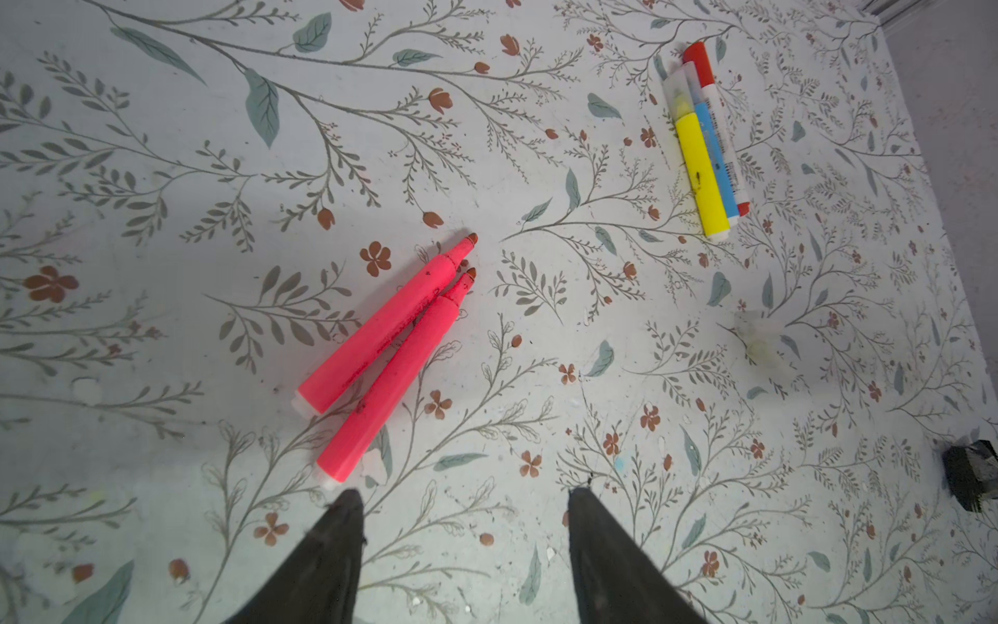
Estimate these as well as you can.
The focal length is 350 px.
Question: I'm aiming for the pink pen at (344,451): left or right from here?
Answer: left

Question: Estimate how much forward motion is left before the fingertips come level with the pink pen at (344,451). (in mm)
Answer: 51 millimetres

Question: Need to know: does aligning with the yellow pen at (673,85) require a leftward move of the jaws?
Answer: no

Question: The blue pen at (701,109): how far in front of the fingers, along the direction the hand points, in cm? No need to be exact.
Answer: 26 centimetres

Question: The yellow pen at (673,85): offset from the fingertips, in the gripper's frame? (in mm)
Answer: right 176 millimetres, up 113 millimetres, forward 277 millimetres

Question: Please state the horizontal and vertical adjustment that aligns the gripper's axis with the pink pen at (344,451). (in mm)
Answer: left 54 millimetres, down 34 millimetres

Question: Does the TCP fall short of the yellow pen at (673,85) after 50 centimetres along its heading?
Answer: no

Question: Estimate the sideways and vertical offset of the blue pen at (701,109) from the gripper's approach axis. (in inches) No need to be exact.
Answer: right 8 inches, up 4 inches

